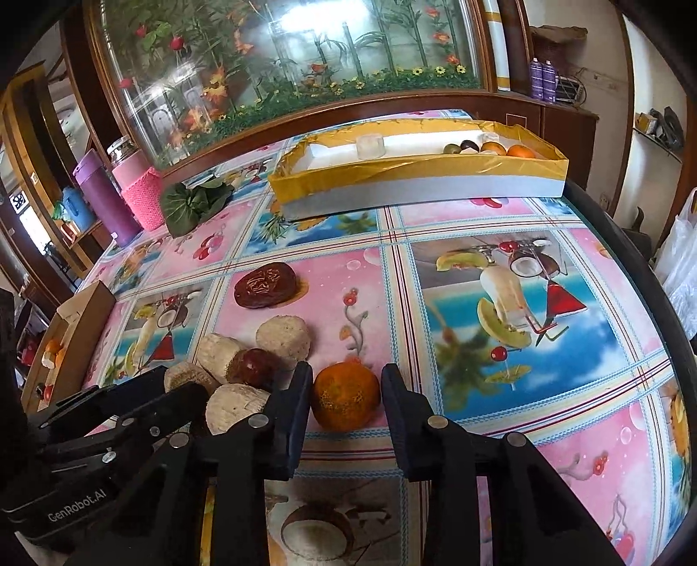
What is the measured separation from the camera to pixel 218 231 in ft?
0.931

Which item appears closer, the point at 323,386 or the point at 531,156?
the point at 323,386

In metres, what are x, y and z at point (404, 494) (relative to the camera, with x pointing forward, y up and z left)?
(0.090, -0.083, -0.026)

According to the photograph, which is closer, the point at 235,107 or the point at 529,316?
the point at 529,316

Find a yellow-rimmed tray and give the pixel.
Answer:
[418,183]

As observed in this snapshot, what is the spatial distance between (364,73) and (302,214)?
1.126 meters

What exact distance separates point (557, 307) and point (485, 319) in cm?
5.3

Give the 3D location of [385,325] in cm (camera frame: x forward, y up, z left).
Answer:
(15.0, -1.4, -2.3)

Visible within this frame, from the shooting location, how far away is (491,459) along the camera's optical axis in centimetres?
6.2

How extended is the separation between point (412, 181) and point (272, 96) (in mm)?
1187

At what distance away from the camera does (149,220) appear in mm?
368

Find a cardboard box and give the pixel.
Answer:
(72, 335)

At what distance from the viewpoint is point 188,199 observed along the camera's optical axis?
31.8 centimetres

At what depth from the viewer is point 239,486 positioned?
0.050 metres

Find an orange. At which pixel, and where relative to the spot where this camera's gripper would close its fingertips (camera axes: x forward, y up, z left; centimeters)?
(346,395), offset (-2.5, -0.2, 0.0)

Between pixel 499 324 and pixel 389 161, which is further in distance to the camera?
pixel 389 161

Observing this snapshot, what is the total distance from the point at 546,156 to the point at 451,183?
0.445 feet

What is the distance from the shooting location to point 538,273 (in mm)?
145

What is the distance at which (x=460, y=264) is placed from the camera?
16.6cm

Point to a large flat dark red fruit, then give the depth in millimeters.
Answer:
(266, 284), 167 millimeters

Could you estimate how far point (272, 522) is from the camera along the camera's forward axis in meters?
0.090
